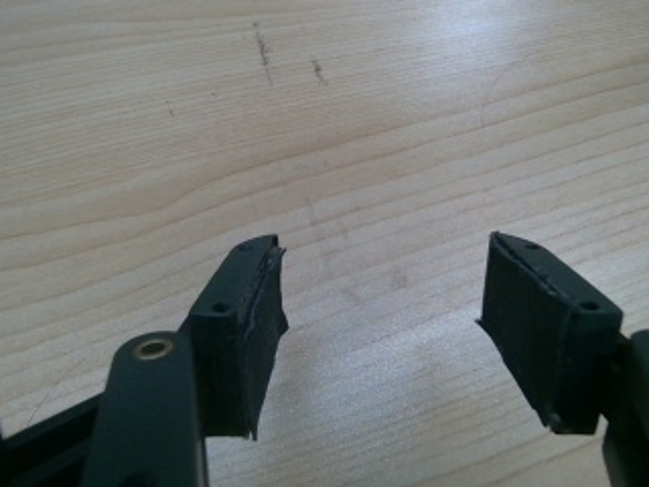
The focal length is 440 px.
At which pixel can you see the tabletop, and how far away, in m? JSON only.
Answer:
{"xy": [161, 122], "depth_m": 0.176}

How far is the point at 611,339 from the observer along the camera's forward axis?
0.223 ft

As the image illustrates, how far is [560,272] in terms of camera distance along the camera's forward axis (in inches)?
3.08

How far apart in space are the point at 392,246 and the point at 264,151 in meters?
0.062

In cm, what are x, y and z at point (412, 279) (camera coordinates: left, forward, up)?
(-2.9, 14.4, -1.2)

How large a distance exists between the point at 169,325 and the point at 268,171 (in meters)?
0.065

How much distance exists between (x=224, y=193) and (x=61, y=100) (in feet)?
0.279

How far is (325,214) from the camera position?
0.156 metres

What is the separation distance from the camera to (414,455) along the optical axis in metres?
0.120

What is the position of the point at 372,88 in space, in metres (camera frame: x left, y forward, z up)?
(-0.020, 0.182, 0.065)

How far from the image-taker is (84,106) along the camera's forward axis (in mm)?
181

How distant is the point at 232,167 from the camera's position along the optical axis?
0.166 meters

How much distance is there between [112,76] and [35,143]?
0.138ft

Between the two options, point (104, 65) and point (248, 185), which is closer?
point (248, 185)

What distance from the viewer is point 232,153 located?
0.169 m

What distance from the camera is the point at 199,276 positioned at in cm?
14.6

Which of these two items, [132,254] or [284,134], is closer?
[132,254]

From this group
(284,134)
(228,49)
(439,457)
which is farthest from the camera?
(228,49)
